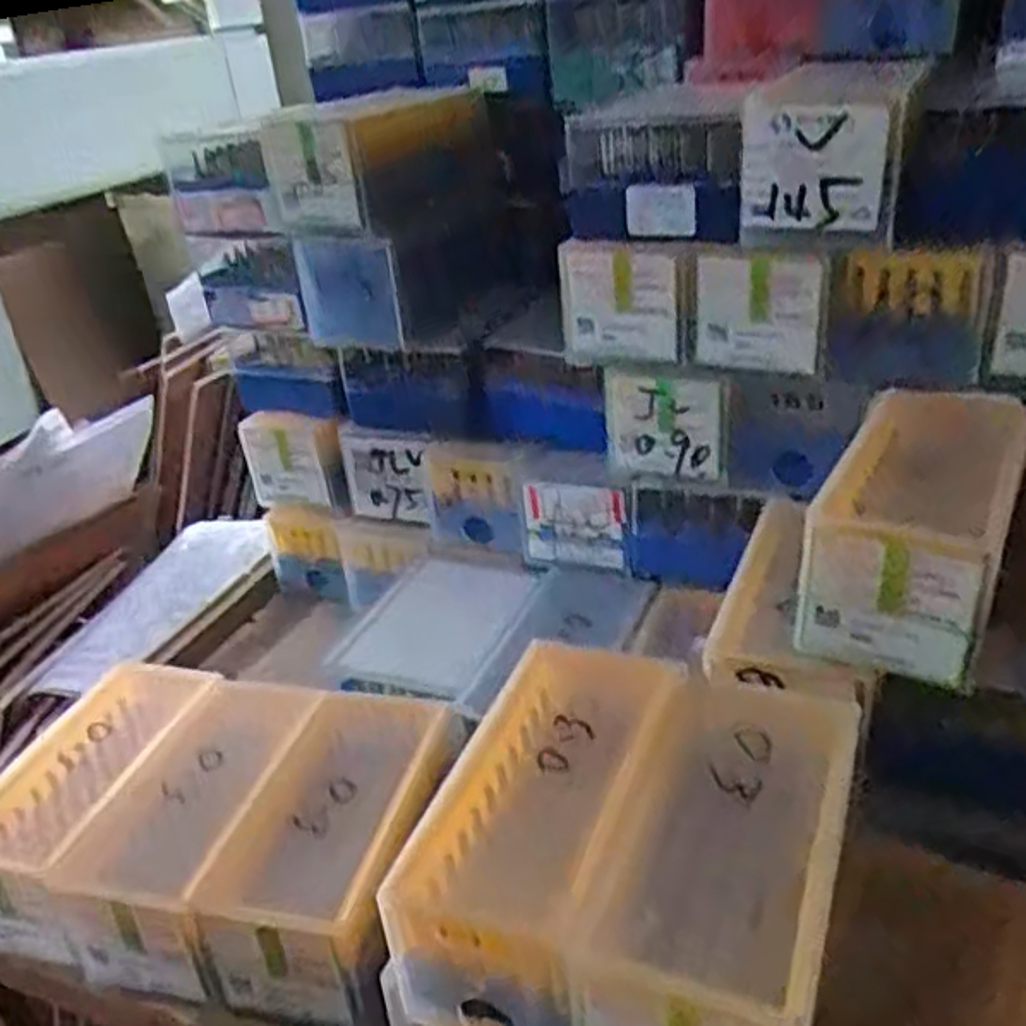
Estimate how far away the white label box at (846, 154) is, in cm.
38.4
